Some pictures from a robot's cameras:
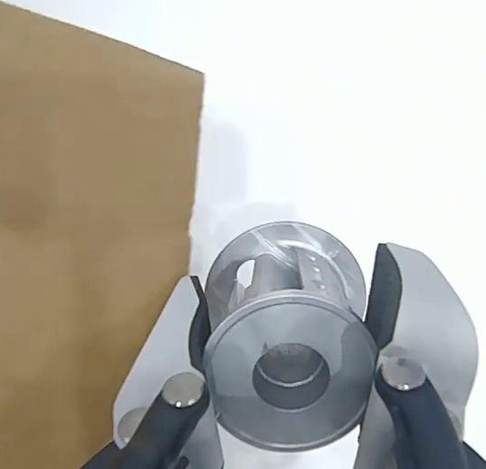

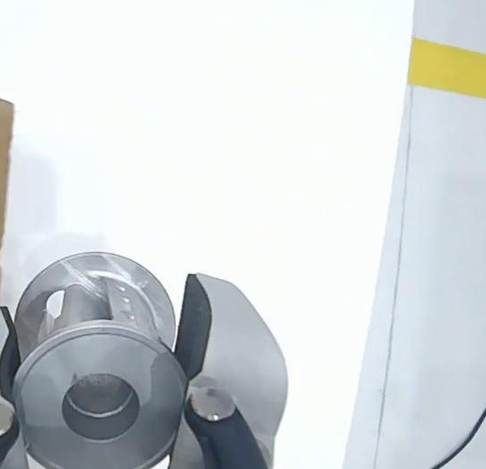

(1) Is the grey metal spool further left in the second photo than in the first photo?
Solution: yes
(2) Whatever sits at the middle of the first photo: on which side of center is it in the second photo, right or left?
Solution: left
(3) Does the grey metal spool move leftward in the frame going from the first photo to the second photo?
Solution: yes
